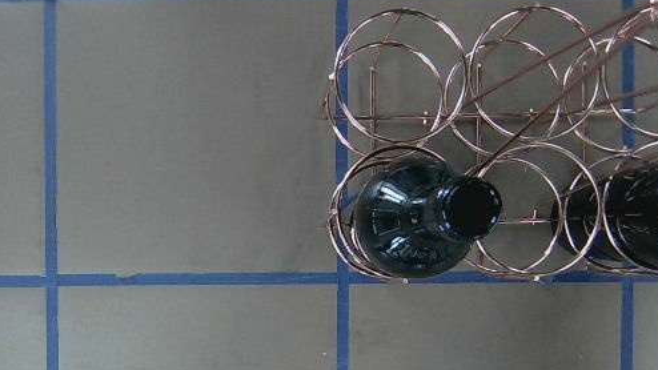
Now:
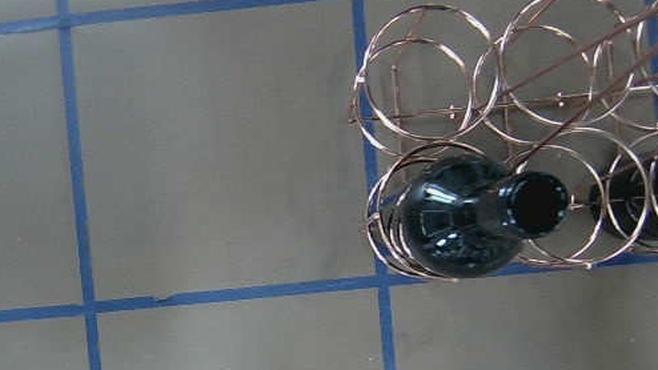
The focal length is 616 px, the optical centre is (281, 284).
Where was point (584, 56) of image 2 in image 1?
[554, 74]
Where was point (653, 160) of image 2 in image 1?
[608, 180]
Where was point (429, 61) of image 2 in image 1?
[408, 66]
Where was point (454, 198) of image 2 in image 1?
[403, 199]
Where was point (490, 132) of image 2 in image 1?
[458, 141]
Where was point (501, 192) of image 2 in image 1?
[439, 193]
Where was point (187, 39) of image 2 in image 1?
[170, 22]
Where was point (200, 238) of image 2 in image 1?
[167, 221]
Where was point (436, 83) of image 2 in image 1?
[411, 88]
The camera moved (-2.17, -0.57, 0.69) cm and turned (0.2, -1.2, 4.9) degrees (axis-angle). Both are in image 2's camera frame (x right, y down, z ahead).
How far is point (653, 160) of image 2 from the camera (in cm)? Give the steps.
Match in image 1: (608, 180)
Lens distortion: small
With the camera's turn undone = (608, 180) rotated by (-0.2, 1.2, -4.9) degrees = (614, 153)
Disparity in x = 614 - 653 = -39 px
Pixels from centre = 614 - 281 = 333 px
Depth = (focal length × move right - pixels from centre × move ahead) / disparity = (616 × (-2.17) - 333 × 0.69) / (-39) = (-1336.72 - 229.77) / (-39) = -1566.49 / (-39) = 40.2 cm
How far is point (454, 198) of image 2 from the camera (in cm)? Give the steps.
Match in image 1: (403, 199)
Lens distortion: small
With the camera's turn undone = (403, 199) rotated by (-0.2, 1.2, -4.9) degrees = (409, 190)
Disparity in x = 409 - 454 = -45 px
Pixels from centre = 409 - 281 = 128 px
Depth = (focal length × move right - pixels from centre × move ahead) / disparity = (616 × (-2.17) - 128 × 0.69) / (-45) = (-1336.72 - 88.32) / (-45) = -1425.04 / (-45) = 31.7 cm
